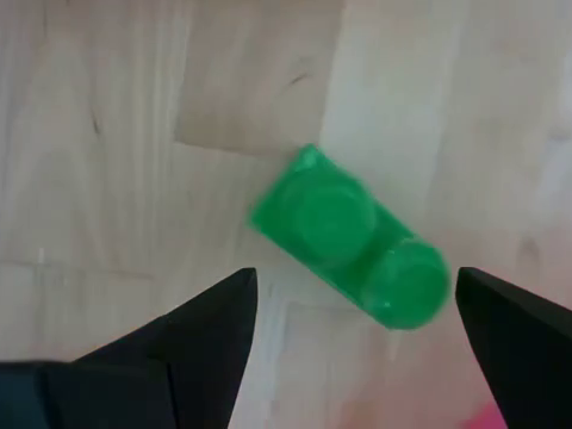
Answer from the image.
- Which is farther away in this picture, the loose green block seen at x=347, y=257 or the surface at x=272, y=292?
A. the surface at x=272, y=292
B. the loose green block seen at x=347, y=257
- A. the surface at x=272, y=292
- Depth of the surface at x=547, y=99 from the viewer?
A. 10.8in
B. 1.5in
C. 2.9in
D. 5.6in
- D. 5.6in
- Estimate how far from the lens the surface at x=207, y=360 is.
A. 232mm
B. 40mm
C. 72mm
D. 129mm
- C. 72mm
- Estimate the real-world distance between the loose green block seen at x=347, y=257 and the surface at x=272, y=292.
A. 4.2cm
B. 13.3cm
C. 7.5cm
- A. 4.2cm
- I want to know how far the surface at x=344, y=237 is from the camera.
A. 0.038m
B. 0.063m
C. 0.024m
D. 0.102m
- D. 0.102m
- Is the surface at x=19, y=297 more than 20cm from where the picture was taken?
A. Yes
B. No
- B. No
